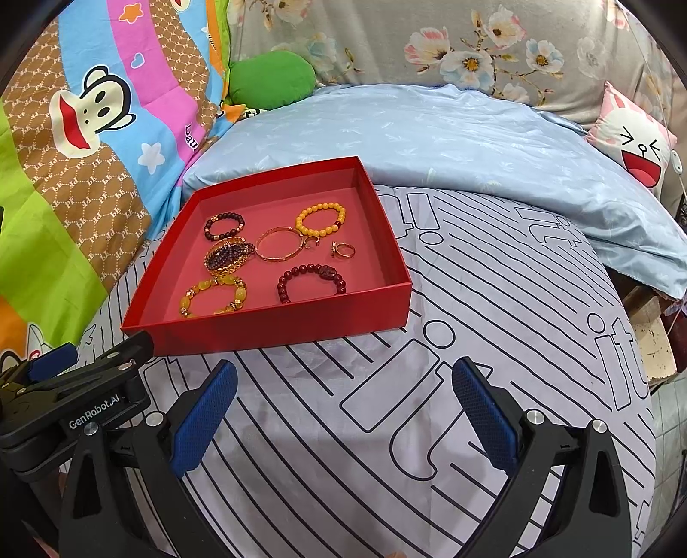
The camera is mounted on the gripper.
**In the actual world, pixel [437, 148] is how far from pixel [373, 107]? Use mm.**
about 349 mm

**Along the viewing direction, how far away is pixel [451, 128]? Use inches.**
about 17.7 in

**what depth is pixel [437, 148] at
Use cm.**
about 37.4 cm

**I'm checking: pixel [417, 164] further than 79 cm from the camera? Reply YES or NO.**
NO

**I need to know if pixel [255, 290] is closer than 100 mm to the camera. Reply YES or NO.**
NO

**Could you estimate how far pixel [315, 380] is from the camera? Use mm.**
about 182 mm

